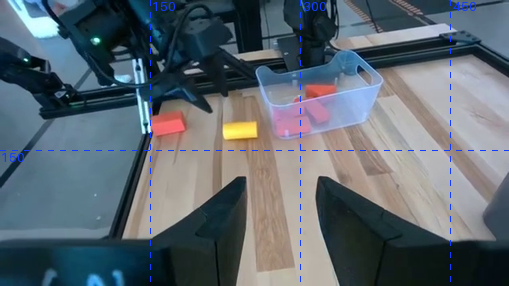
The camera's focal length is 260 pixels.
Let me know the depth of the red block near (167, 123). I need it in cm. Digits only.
49.3
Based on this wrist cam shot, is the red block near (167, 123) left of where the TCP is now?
Yes
